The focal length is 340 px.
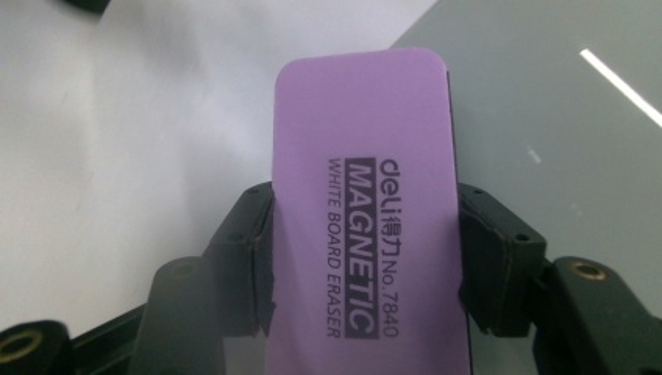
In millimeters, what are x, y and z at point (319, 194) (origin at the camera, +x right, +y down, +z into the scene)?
(-3, 2, 82)

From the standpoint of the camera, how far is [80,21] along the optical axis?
0.622ft

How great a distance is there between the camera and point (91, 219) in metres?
0.135

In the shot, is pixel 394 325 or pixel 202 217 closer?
pixel 394 325

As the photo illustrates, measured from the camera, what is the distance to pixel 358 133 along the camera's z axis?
0.083m

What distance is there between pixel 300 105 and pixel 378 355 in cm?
6.2

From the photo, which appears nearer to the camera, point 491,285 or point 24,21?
point 491,285

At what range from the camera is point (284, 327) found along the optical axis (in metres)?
0.077

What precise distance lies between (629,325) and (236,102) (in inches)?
7.55

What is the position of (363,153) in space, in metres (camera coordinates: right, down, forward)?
(0.008, -0.008, 0.082)

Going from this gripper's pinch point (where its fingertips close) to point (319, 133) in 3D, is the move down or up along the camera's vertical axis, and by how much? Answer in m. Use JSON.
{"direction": "up", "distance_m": 0.020}

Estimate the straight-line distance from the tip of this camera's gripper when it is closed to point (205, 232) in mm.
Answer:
75

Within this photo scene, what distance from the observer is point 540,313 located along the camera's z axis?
6.4 cm

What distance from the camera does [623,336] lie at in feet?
0.165

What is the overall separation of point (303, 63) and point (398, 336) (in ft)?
0.232

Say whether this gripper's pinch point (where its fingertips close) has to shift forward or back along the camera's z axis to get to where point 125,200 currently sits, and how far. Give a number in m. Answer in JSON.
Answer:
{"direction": "forward", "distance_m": 0.032}

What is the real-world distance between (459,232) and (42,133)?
0.570ft

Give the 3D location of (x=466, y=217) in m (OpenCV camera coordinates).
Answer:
(0.030, 0.007, 0.075)

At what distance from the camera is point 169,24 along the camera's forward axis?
0.216 metres

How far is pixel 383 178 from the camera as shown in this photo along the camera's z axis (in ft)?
0.262

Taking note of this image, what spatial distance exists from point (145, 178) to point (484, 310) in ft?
0.475

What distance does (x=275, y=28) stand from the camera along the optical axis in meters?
0.254

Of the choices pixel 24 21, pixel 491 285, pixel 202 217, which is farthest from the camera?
pixel 24 21

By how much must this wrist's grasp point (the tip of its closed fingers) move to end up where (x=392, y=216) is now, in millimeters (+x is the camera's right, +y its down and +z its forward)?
(5, 0, -35)

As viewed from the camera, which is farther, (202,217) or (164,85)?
(164,85)

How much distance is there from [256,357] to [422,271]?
3.36 inches

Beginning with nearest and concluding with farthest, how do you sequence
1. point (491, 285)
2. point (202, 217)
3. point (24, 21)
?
point (491, 285) → point (202, 217) → point (24, 21)
